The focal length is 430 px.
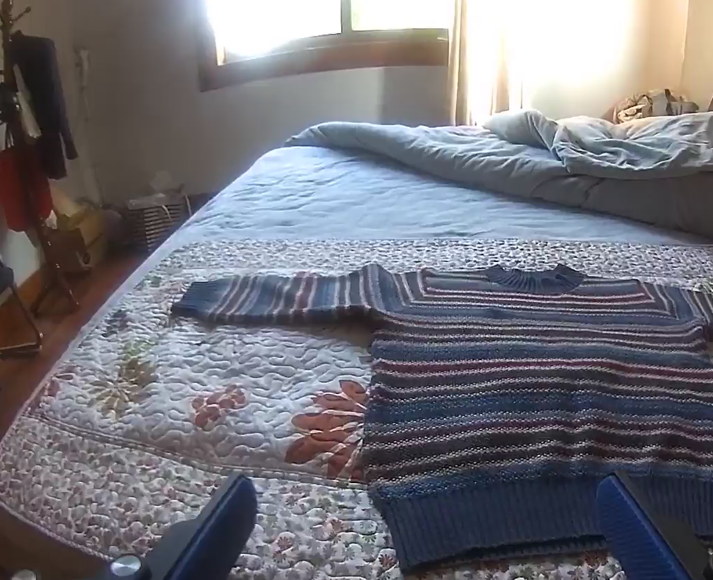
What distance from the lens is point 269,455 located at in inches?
17.48

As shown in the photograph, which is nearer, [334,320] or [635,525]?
[635,525]

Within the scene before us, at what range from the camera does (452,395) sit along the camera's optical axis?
479 millimetres

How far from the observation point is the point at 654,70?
1.642 metres

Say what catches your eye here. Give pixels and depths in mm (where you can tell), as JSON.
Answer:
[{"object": "floral quilt", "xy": [171, 416], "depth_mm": 502}, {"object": "rumpled grey duvet", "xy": [572, 167], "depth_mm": 1010}, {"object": "coat rack", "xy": [23, 139]}, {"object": "small striped knit sweater", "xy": [537, 395], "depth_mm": 456}]

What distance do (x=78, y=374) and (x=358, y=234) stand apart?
2.248 feet

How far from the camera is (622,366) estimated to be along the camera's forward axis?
0.474 m

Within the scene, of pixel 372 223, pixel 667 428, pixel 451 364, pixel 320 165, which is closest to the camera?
pixel 667 428

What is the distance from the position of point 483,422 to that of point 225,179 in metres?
2.272

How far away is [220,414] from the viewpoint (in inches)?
19.66

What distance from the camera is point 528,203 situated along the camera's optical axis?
108.7 centimetres

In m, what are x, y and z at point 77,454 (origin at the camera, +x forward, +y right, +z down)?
(0.454, -0.391, 0.198)

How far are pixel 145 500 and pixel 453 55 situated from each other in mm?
2024

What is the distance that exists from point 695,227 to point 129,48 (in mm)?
2804

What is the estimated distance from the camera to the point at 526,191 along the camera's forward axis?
1.104 metres

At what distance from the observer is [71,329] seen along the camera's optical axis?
5.455ft

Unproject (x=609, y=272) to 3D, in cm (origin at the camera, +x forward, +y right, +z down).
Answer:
(72.3, 48.7, -4.9)

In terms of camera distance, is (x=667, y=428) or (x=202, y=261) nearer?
(x=667, y=428)
